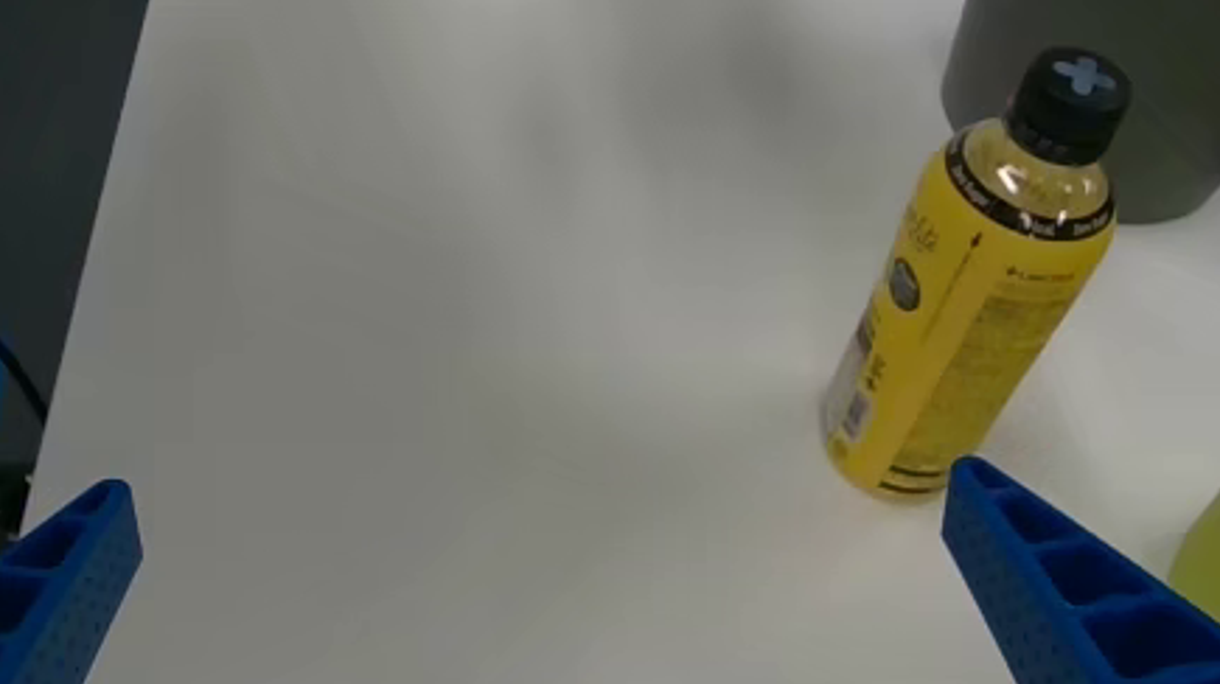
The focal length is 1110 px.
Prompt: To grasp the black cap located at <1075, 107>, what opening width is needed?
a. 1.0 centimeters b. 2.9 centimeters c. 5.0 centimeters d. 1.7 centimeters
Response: b. 2.9 centimeters

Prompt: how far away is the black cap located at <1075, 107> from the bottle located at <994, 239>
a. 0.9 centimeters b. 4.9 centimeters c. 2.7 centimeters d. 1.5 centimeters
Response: b. 4.9 centimeters

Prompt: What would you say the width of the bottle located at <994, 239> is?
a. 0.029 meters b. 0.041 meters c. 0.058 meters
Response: c. 0.058 meters

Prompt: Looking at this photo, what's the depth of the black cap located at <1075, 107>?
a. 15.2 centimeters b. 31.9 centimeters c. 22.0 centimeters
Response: b. 31.9 centimeters

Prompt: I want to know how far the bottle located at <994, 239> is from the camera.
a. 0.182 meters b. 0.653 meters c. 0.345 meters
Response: c. 0.345 meters

